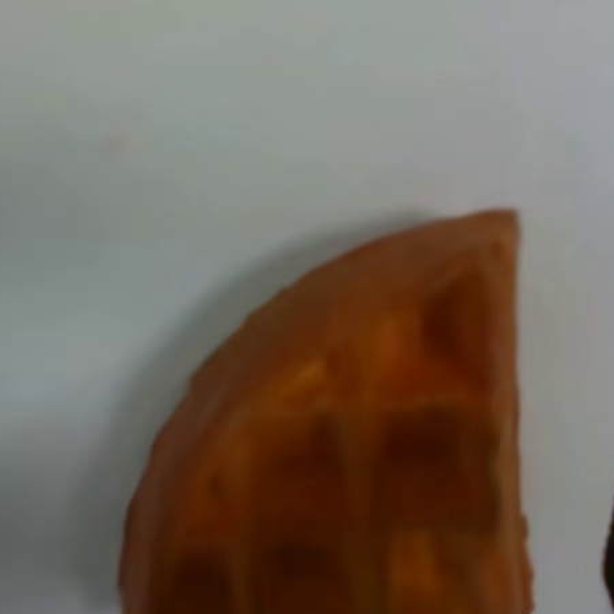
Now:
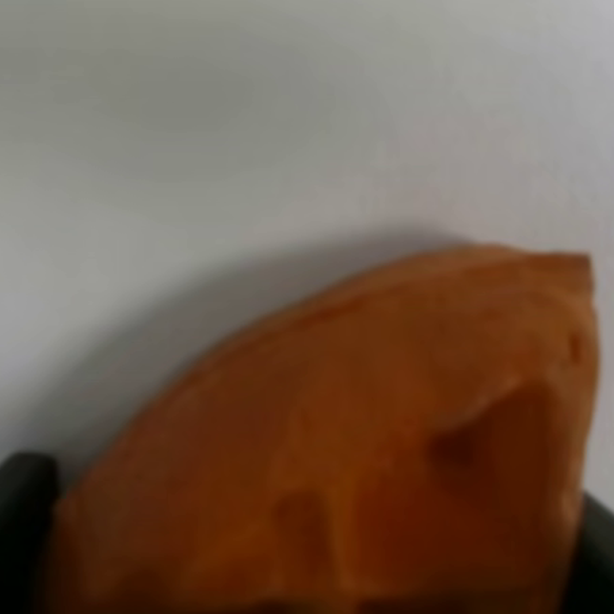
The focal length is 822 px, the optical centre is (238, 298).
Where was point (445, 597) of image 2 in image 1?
[435, 449]
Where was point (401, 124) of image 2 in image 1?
[394, 179]
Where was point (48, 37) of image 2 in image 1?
[183, 144]
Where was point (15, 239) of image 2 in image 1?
[165, 264]
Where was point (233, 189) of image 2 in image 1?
[295, 225]
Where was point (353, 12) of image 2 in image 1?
[359, 117]
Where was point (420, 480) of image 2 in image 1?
[414, 379]
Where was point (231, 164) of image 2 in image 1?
[292, 210]
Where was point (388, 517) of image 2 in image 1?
[396, 400]
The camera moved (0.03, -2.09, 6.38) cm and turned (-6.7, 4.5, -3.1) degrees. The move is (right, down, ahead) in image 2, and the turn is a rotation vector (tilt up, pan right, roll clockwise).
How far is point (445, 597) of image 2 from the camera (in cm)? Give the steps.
Match in image 1: (435, 449)
Lens distortion: small
Corrected for the turn = (435, 449) rotated by (6.7, -4.5, 3.1) degrees = (360, 358)
Disparity in y = 358 − 597 = -239 px
Pixels from centre = 358 − 298 = 60 px
Depth = (focal length × move down − pixels from centre × move ahead) / disparity = (822 × (-2.09) − 60 × 6.38) / (-239) = (-1717.98 − 382.8) / (-239) = -2100.78 / (-239) = 8.8 cm
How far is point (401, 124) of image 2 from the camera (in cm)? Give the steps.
Match in image 1: (394, 179)
Lens distortion: small
Corrected for the turn = (394, 179) rotated by (6.7, -4.5, 3.1) degrees = (340, 88)
Disparity in x = 340 − 401 = -61 px
Pixels from centre = 340 − 238 = 102 px
Depth = (focal length × move right − pixels from centre × move ahead) / disparity = (822 × 0.03 − 102 × 6.38) / (-61) = (24.66 − 650.76) / (-61) = -626.1 / (-61) = 10.3 cm
